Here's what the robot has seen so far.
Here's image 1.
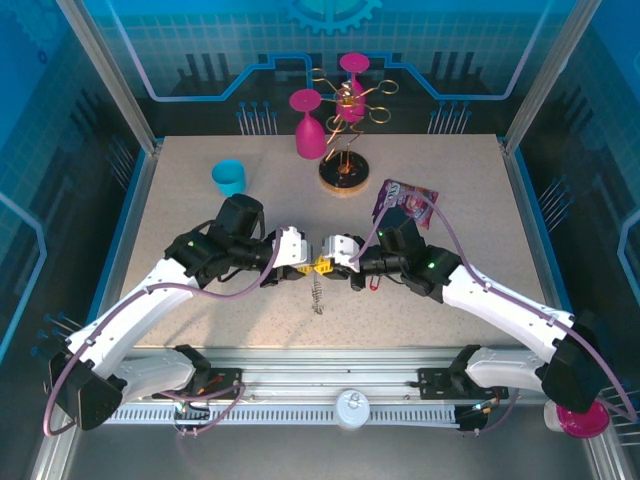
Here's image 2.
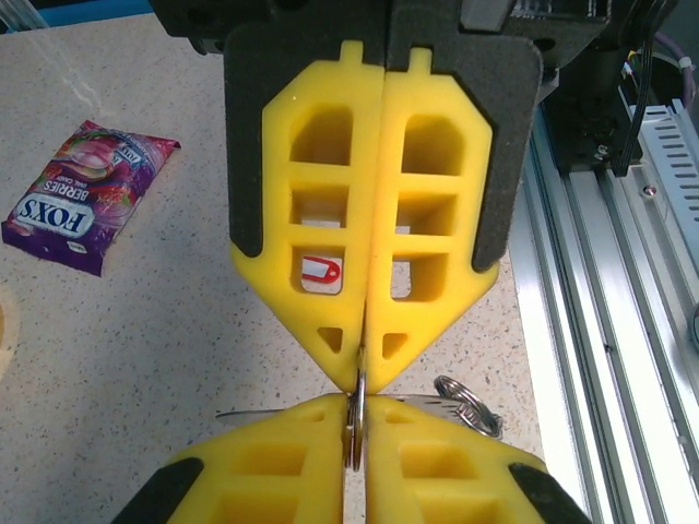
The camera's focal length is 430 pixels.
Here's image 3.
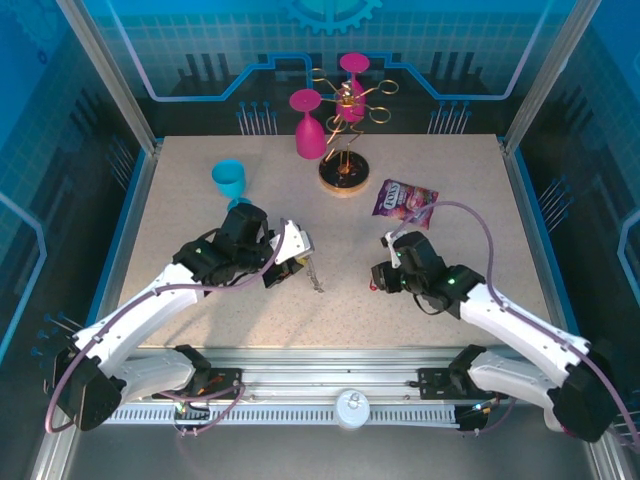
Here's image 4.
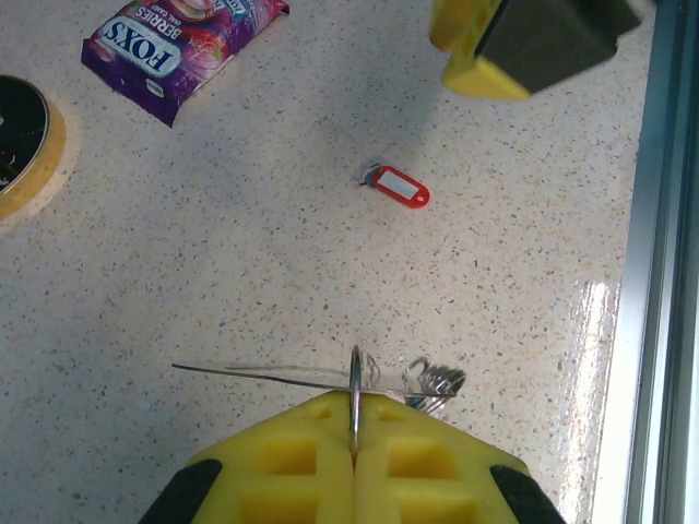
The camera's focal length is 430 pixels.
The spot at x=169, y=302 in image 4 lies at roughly 31.0 cm from the camera.
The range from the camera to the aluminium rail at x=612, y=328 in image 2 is 31.2 cm.
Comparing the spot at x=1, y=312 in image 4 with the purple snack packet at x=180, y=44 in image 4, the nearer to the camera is the spot at x=1, y=312 in image 4.
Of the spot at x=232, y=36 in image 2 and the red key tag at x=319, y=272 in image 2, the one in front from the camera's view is the spot at x=232, y=36 in image 2.
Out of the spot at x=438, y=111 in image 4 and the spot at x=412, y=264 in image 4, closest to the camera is the spot at x=412, y=264 in image 4.
